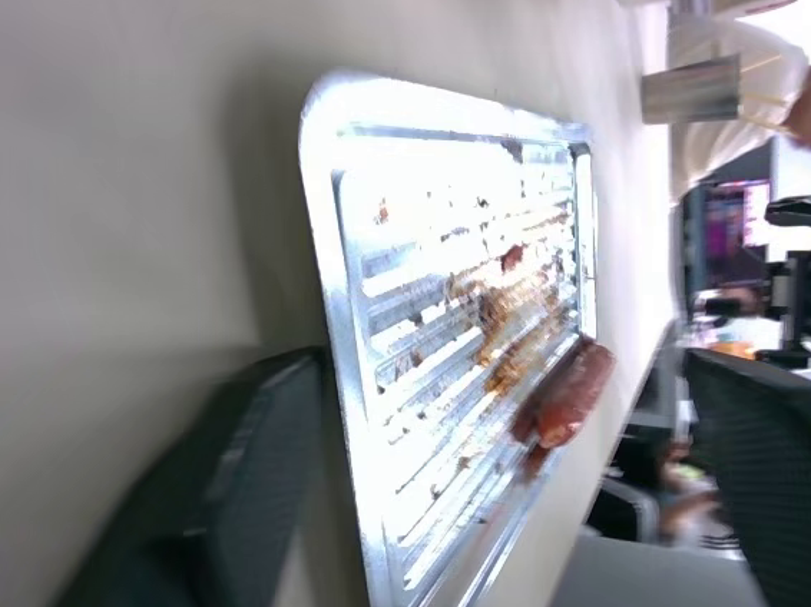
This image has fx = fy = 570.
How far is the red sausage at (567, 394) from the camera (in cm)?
22.8
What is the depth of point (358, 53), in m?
0.110
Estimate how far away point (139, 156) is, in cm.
7.2
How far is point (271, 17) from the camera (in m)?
0.088
